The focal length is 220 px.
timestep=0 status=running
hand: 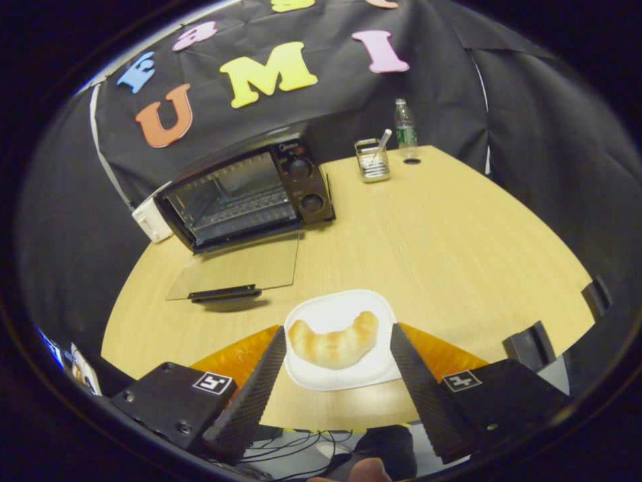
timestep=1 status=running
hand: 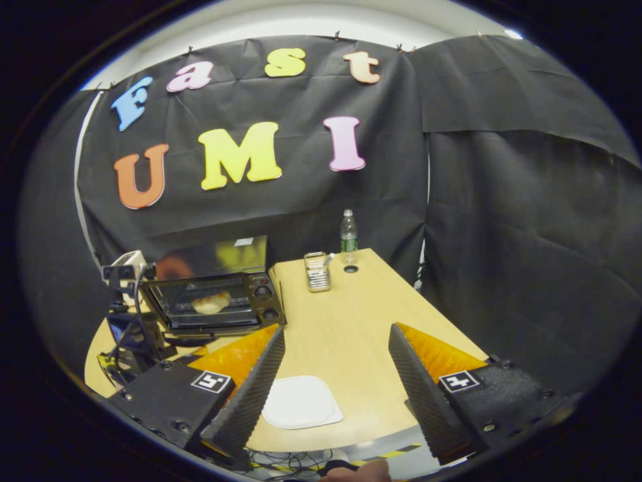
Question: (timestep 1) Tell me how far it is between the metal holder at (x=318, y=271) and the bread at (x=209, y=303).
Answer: 35.8 centimetres.

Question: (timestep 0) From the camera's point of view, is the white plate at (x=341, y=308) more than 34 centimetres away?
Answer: No.

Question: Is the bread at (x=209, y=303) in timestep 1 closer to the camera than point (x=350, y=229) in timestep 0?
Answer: No.

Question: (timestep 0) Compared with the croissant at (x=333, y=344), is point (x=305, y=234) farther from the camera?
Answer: Yes.

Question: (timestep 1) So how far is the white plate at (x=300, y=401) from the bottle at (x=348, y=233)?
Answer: 65.2 centimetres.

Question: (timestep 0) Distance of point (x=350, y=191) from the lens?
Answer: 50.9 centimetres.

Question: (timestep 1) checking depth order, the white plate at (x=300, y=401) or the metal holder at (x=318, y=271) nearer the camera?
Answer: The white plate.

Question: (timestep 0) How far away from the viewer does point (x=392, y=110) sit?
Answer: 67.0 centimetres.

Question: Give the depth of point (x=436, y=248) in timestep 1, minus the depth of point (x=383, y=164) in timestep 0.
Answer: 48.8 centimetres.

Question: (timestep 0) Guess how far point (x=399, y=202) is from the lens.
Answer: 42.0 centimetres.

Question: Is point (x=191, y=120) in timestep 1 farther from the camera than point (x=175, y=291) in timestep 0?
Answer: Yes.

